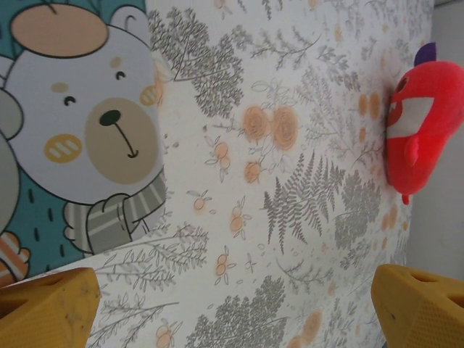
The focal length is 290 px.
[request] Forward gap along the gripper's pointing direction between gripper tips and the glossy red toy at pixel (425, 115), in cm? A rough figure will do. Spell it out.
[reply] thirty centimetres
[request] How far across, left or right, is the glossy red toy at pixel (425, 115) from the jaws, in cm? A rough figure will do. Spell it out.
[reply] right by twenty-five centimetres
